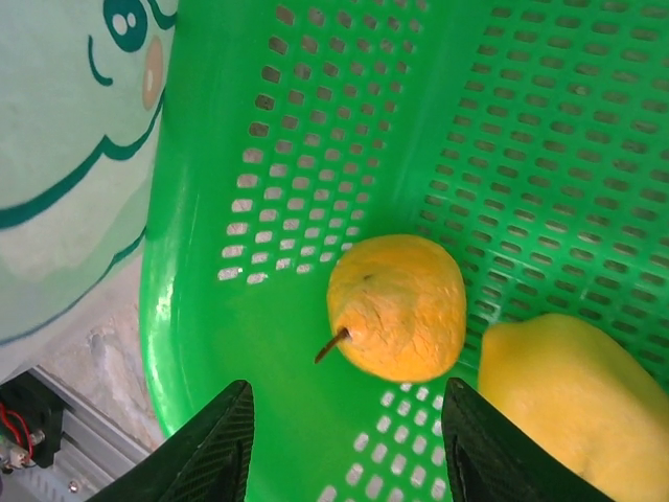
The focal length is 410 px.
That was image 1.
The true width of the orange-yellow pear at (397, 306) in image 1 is 5.1 centimeters.
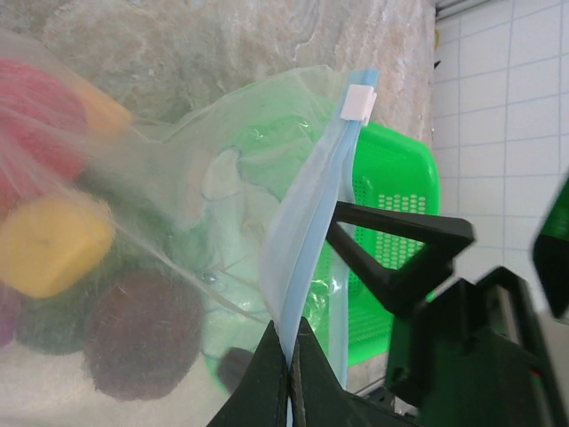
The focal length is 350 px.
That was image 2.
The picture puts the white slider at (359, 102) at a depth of 14.4 centimeters.
